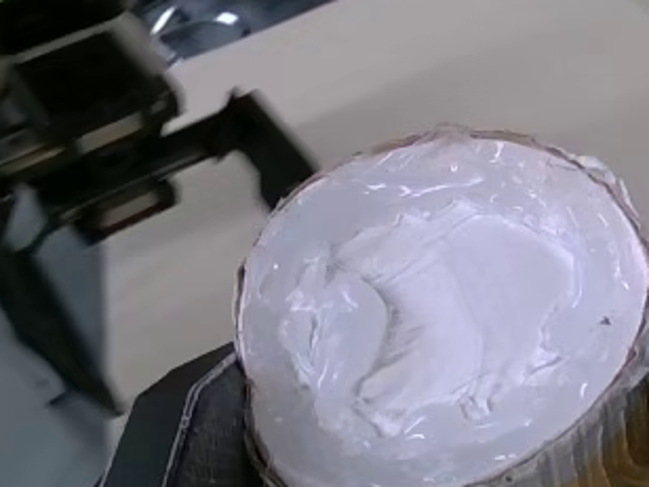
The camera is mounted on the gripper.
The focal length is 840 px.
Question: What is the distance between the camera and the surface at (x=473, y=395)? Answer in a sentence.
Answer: The z-distance from the camera to the surface at (x=473, y=395) is 8.3 centimeters.

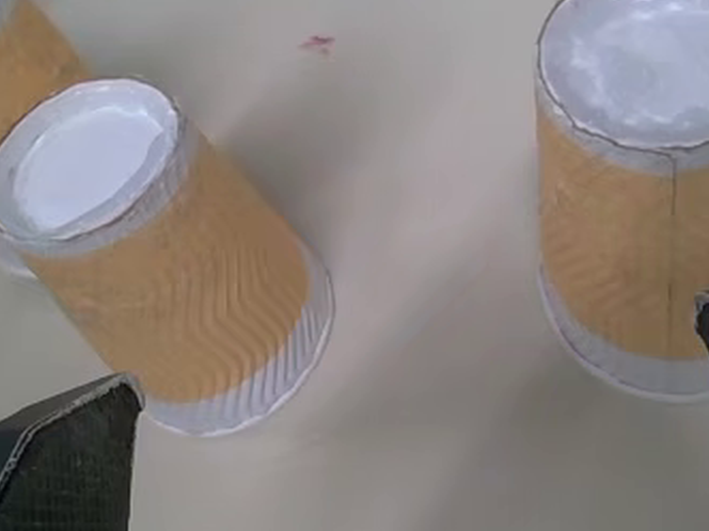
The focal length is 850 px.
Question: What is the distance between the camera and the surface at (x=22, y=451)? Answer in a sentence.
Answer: The z-distance from the camera to the surface at (x=22, y=451) is 7.3 centimeters.

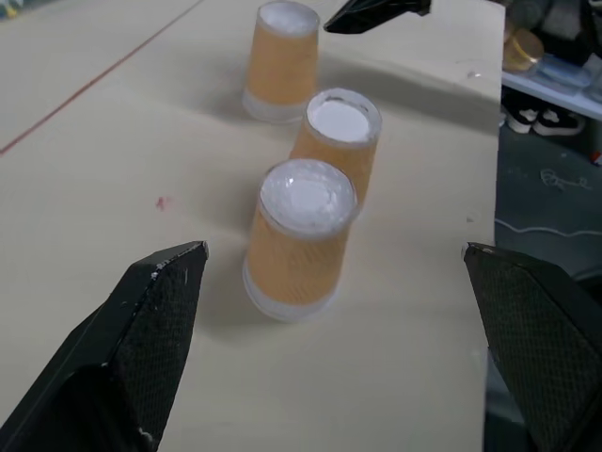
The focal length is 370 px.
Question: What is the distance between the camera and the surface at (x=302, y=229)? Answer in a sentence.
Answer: The z-distance from the camera to the surface at (x=302, y=229) is 18.4 centimeters.

